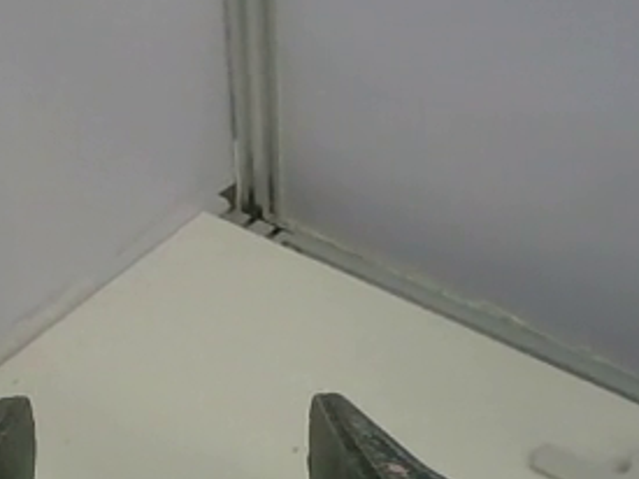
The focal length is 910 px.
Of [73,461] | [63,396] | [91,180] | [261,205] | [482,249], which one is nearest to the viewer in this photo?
[73,461]

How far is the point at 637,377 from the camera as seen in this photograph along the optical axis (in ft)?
2.432

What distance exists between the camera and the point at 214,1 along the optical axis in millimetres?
786

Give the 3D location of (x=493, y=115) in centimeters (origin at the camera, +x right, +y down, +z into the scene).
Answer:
(12.9, -9.3, 72.2)

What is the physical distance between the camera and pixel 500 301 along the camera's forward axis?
0.813 meters

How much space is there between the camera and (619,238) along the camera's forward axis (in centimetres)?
71.6

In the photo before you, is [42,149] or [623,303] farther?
[623,303]

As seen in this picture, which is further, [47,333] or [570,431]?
[47,333]

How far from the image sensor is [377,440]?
12.1cm

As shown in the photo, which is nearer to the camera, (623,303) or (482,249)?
(623,303)

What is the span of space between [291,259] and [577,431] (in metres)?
0.282

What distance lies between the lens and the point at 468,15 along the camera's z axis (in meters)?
0.690

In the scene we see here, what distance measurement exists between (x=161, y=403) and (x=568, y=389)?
0.304 m

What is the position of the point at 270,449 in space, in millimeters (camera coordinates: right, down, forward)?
(-36, 152, 649)

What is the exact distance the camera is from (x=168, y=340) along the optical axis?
73.5 cm

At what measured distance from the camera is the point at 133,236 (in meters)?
0.807

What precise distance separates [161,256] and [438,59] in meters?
0.294

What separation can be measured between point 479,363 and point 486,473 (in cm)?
10.5

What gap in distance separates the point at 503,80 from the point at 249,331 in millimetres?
274

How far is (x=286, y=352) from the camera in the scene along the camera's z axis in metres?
0.728

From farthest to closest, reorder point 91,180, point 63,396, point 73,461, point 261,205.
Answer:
point 261,205
point 91,180
point 63,396
point 73,461

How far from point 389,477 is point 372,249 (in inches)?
30.23

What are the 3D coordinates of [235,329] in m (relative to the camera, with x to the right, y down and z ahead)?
(-0.070, 0.074, 0.749)
